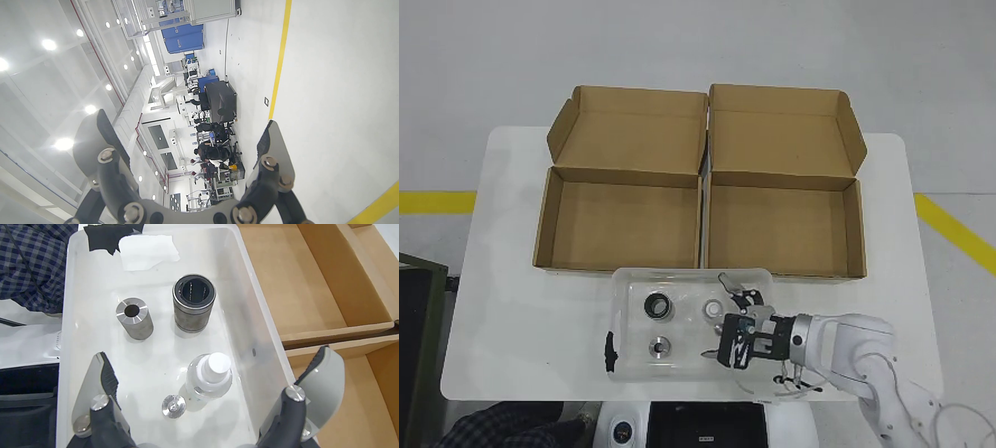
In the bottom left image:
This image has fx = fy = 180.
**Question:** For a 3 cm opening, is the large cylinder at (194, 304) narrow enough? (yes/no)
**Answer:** no

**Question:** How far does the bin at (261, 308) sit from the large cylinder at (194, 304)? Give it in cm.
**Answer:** 7.5 cm

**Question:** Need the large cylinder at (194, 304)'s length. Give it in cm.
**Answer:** 8.1 cm

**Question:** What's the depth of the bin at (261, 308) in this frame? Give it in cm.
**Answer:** 18.1 cm

